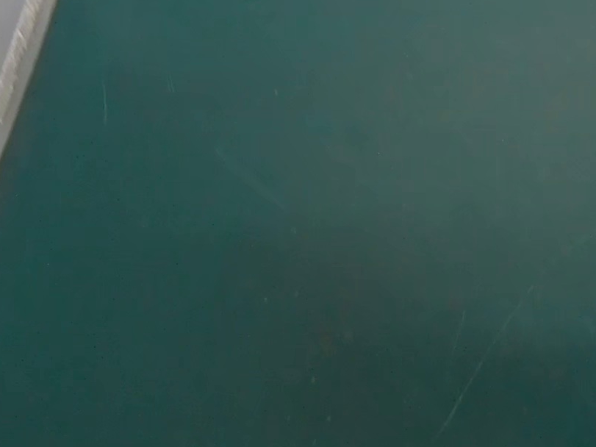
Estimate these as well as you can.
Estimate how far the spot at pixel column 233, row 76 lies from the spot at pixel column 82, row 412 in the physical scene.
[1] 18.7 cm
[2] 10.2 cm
1
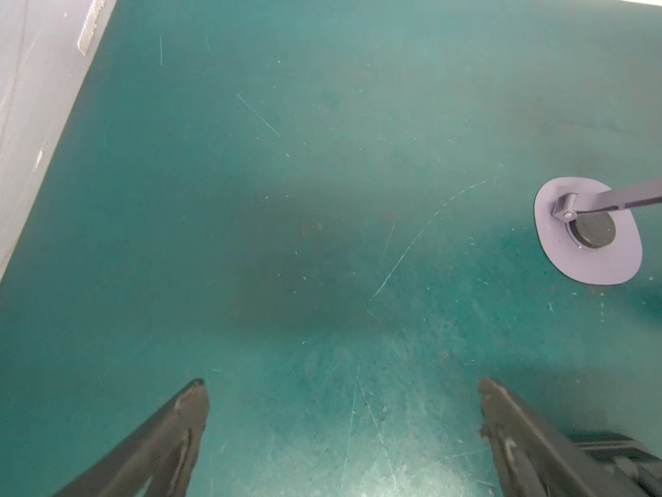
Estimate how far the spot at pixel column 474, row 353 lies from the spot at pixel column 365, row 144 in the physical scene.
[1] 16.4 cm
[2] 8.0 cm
1
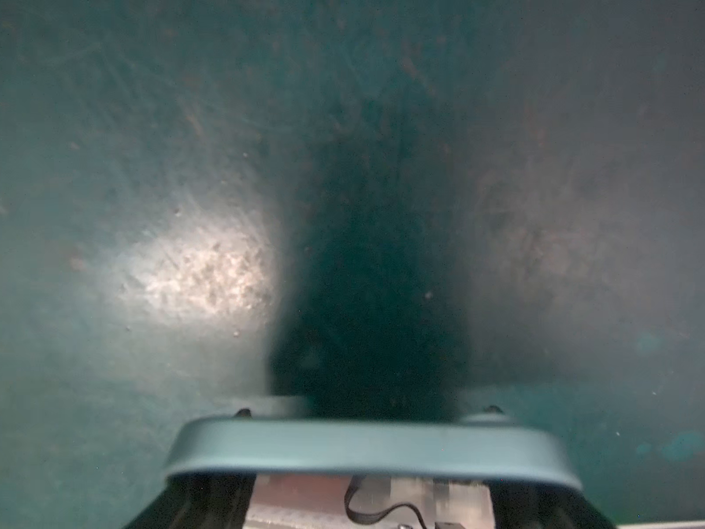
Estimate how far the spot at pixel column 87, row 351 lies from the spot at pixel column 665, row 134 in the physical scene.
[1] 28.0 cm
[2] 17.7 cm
2
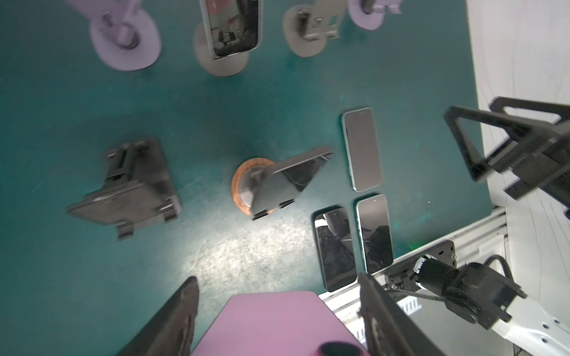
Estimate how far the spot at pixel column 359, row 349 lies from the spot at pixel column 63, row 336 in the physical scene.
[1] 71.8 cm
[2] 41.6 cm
2
